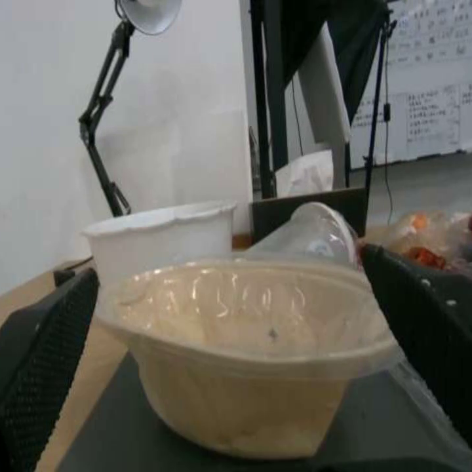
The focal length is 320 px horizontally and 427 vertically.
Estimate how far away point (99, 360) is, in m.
0.325
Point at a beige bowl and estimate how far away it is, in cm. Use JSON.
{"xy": [240, 367], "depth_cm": 13.6}
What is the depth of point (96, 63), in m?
0.758
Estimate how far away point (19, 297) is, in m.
0.582
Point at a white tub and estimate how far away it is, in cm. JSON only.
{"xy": [161, 238], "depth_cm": 36.9}
